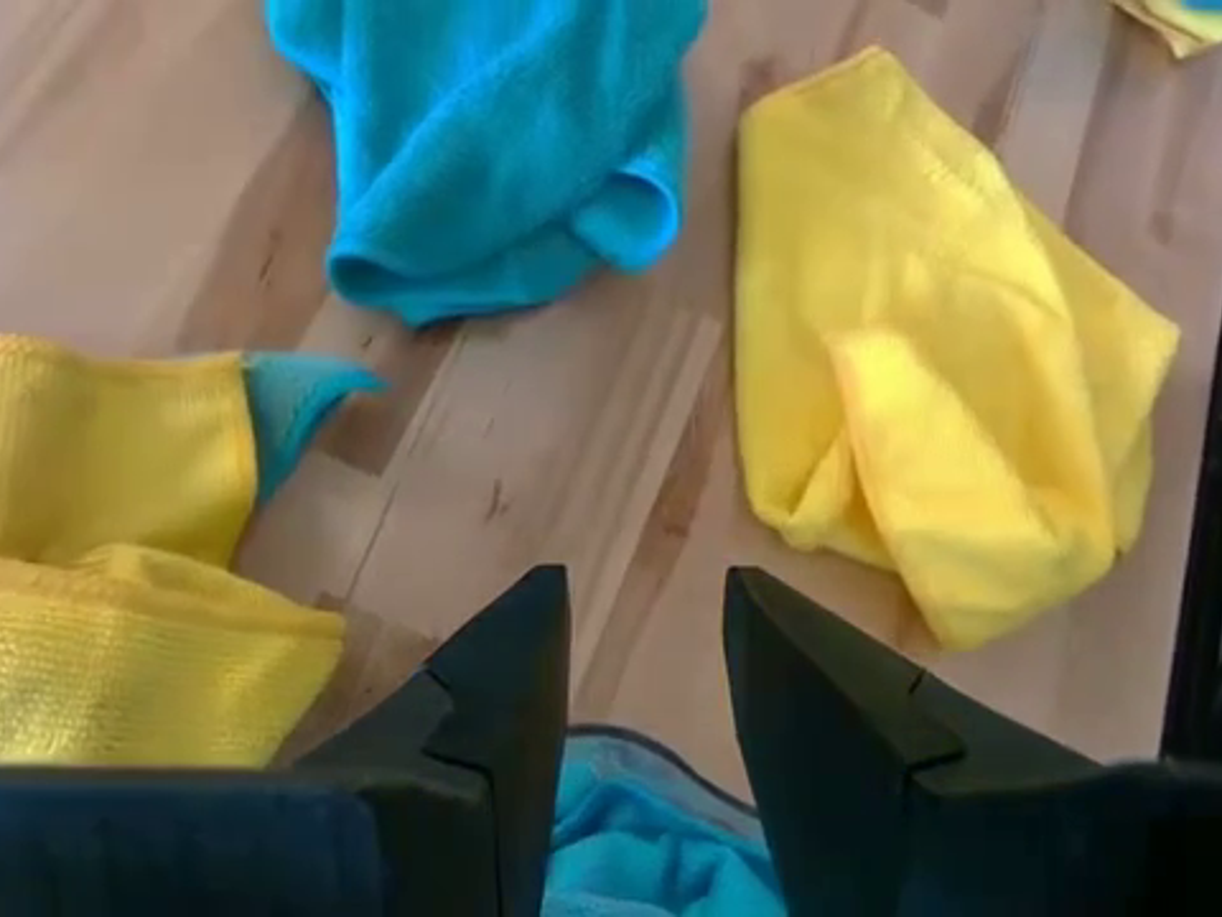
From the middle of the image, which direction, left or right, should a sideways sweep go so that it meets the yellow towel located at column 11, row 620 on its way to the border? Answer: left
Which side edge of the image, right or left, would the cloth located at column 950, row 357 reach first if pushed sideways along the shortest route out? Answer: right
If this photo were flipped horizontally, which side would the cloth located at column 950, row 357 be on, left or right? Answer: left
